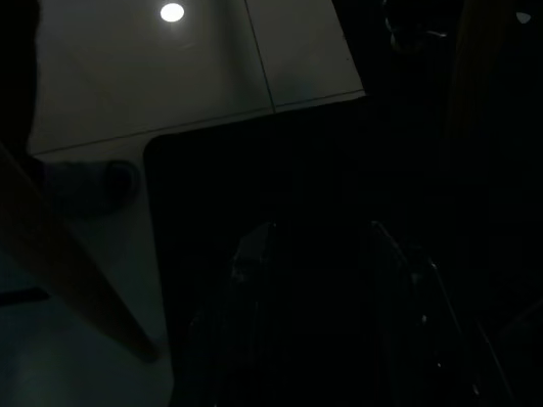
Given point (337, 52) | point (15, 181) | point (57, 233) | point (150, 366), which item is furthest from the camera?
point (337, 52)

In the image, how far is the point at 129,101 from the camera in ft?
2.650

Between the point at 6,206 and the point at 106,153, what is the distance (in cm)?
56.4

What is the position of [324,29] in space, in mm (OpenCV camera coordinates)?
(113, -372, 849)

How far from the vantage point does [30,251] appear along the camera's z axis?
28.7 cm

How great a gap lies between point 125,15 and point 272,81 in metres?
0.361

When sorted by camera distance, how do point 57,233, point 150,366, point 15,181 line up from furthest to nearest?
1. point 150,366
2. point 57,233
3. point 15,181

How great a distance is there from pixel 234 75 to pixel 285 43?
0.130m

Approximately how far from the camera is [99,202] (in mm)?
723

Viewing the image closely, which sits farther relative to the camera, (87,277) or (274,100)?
(274,100)

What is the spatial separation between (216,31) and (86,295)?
2.154ft

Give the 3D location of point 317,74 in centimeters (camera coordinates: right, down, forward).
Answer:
(9.4, -26.2, 81.4)

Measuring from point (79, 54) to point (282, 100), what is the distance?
43.6 centimetres

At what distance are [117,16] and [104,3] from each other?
0.049 metres

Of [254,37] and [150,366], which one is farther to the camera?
[254,37]

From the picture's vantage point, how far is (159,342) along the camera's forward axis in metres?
0.661

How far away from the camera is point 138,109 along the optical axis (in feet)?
2.629

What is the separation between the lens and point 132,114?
79.9 centimetres

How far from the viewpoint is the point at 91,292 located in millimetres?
381

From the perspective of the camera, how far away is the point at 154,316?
676mm

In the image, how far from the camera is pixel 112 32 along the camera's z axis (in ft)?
2.828

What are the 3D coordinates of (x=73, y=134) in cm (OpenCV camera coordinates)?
(-37.9, -13.2, 79.1)
